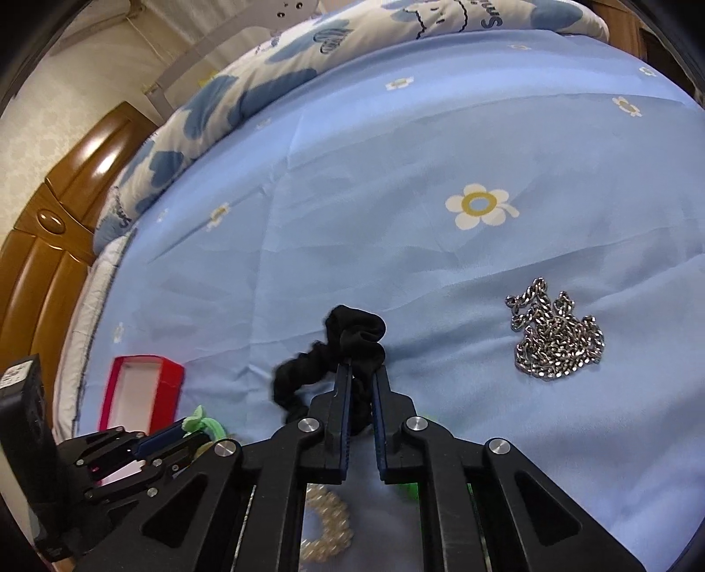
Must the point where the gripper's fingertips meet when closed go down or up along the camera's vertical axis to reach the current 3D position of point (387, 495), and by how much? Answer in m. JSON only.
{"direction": "down", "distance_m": 0.060}

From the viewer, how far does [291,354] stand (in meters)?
0.176

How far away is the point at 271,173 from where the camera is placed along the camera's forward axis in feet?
1.047

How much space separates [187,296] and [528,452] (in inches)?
13.63

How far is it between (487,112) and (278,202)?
249mm

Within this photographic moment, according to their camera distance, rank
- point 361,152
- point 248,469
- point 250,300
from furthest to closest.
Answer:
point 361,152, point 250,300, point 248,469

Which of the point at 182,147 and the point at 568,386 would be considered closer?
the point at 568,386

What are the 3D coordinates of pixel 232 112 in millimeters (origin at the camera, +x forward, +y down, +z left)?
(532, -503, 335)

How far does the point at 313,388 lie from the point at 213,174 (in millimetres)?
511

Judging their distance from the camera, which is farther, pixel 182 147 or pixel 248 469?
pixel 182 147

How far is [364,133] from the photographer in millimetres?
272

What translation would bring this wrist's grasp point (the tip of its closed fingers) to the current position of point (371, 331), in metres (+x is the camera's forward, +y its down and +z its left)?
(0.003, -0.022, -0.005)

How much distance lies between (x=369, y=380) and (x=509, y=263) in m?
0.104

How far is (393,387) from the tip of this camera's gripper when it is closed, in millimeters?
22

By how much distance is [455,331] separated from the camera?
0.458ft

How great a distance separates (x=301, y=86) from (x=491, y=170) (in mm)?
568

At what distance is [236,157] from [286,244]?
0.357 meters

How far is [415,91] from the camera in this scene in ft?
0.943

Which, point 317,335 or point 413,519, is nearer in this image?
point 413,519

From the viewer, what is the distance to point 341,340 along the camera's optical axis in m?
0.128

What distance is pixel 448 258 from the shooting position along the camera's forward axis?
0.161 m

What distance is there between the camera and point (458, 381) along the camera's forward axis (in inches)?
5.00

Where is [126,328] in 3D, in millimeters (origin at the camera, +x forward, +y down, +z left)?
(354, 46, 419)

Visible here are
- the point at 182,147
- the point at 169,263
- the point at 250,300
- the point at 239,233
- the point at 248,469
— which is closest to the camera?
the point at 248,469

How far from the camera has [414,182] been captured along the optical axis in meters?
0.202

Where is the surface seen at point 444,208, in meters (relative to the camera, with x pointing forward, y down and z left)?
(0.179, -0.067, -0.061)

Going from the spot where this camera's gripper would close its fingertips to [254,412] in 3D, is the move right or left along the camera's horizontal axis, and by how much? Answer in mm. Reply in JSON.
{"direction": "left", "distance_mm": 73}
